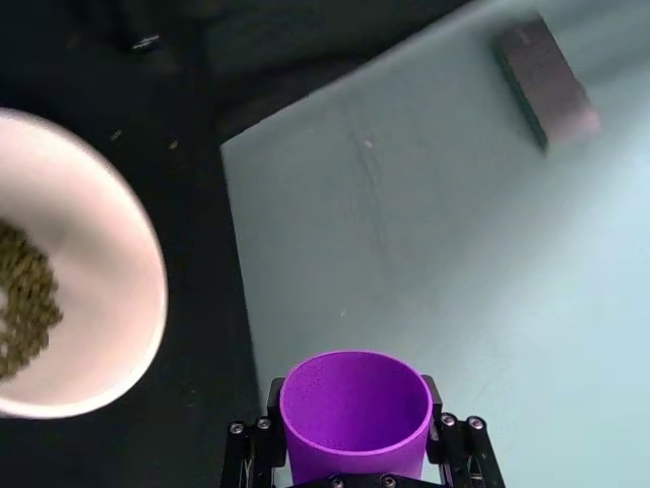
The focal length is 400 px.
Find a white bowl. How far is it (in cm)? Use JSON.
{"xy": [79, 212], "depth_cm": 22.2}
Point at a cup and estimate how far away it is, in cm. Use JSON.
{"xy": [355, 407], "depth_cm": 16.4}
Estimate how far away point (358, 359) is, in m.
0.161
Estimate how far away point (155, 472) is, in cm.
29.4
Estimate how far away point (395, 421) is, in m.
0.158
